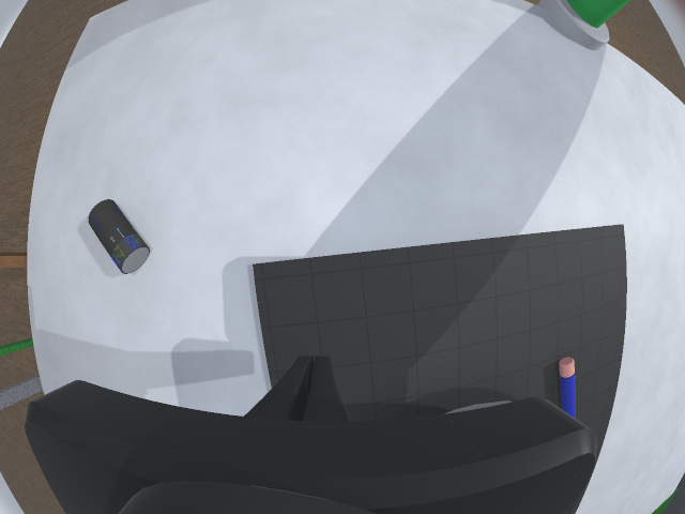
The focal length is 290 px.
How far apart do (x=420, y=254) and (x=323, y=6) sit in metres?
0.212

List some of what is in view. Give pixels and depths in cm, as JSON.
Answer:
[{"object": "marker", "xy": [567, 386], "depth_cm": 16.7}, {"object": "battery", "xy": [118, 237], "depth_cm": 14.9}]

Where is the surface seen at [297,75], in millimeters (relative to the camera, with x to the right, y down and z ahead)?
(-32, -128, 176)

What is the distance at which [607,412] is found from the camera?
7.12 inches

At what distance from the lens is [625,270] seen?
0.181 metres

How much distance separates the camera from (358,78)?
0.178 meters

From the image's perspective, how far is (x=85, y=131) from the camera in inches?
6.75

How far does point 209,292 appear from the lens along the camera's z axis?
175 millimetres

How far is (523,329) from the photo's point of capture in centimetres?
17.7

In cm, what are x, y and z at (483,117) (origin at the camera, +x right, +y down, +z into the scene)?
(10.3, -10.2, 18.0)

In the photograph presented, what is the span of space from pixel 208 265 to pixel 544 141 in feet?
0.872

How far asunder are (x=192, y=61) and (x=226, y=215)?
0.450 feet

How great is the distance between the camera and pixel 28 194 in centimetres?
107.4

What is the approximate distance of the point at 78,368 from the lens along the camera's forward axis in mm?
171

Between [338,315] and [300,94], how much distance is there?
14.8cm
